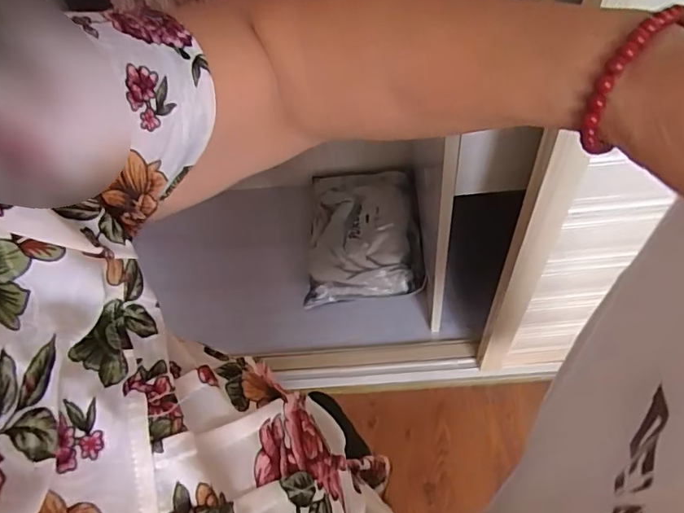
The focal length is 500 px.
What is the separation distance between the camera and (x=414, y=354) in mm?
1184

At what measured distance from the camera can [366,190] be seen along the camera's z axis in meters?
1.356

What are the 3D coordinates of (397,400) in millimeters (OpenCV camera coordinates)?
(137, 350, 1219)

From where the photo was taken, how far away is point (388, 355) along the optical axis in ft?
3.877

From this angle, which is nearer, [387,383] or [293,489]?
[293,489]

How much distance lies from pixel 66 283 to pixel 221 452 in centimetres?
8.7

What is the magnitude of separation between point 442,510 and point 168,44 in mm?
1095

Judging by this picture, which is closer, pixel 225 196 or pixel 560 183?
pixel 560 183

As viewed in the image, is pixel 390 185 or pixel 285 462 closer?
pixel 285 462

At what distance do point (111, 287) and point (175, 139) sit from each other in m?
0.066

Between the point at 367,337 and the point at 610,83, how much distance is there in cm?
115.5

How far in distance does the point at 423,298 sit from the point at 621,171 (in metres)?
0.674

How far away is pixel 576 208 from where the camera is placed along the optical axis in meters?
0.655

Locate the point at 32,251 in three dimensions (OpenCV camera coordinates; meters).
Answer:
(-0.105, -0.002, 0.172)

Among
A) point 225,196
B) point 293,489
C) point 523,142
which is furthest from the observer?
point 225,196

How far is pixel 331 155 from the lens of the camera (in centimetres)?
135.8

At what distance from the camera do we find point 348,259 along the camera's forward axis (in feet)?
4.117

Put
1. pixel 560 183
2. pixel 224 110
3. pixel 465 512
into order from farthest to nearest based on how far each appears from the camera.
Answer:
pixel 465 512, pixel 560 183, pixel 224 110

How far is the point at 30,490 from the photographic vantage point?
15.0 centimetres

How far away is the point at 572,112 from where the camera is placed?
175 mm

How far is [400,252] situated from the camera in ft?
4.113

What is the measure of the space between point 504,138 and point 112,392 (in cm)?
68.9

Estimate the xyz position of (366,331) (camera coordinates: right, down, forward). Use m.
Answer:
(0.063, 0.191, 1.286)
